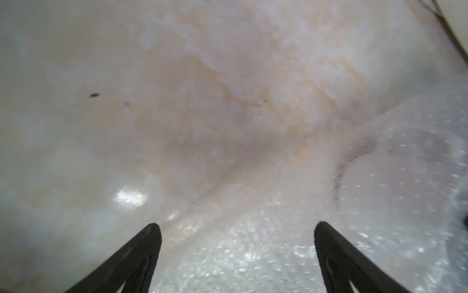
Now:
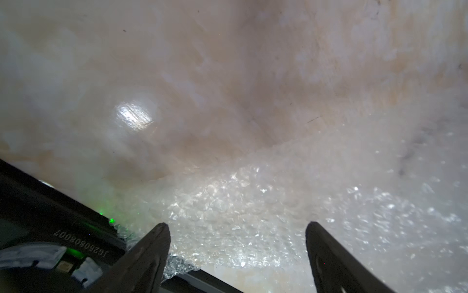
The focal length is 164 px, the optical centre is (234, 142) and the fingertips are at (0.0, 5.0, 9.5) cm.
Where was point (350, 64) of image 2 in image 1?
[254, 144]
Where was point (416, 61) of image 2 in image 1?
[304, 126]
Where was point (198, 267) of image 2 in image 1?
out of view
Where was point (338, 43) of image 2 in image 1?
[240, 135]
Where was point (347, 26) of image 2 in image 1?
[242, 125]
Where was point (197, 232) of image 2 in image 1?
out of view
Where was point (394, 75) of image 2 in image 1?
[293, 140]
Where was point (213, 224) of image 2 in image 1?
out of view
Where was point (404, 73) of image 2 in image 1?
[299, 136]
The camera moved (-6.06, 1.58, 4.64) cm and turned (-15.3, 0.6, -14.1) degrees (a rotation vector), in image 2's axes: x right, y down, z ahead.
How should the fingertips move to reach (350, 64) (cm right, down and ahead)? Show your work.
In image 1: (254, 144)
Lens distortion: small
With the camera's turn undone = (254, 144) rotated by (15.3, -0.6, 14.1) degrees = (257, 105)
Shift in x = 257 - 350 = -93 px
Pixels from centre = 257 - 234 = 23 px
Depth = (focal length * move right - pixels from centre * move ahead) / shift = (164 * (-6.06) - 23 * 4.64) / (-93) = (-993.84 - 106.72) / (-93) = -1100.56 / (-93) = 11.8 cm
Right of the camera: about 8.4 cm
Down from the camera: about -5.3 cm
Offset = (right, down, depth) - fingertips = (8.4, -5.3, 11.8) - (0.0, 5.0, 9.5) = (8.4, -10.3, 2.3) cm
Between the fingers? no
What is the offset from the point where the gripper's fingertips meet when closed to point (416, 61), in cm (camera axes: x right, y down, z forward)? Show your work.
In image 1: (304, 126)
Lens distortion: small
With the camera's turn undone = (304, 126) rotated by (15.3, -0.6, 14.1) degrees = (313, 99)
Shift in x = 313 - 416 = -103 px
Pixels from centre = 313 - 234 = 79 px
Depth = (focal length * move right - pixels from centre * move ahead) / shift = (164 * (-6.06) - 79 * 4.64) / (-103) = (-993.84 - 366.56) / (-103) = -1360.4 / (-103) = 13.2 cm
Right of the camera: about 14.7 cm
Down from the camera: about -6.1 cm
Offset = (right, down, depth) - fingertips = (14.7, -6.1, 13.2) - (0.0, 5.0, 9.5) = (14.7, -11.1, 3.7) cm
Between the fingers? no
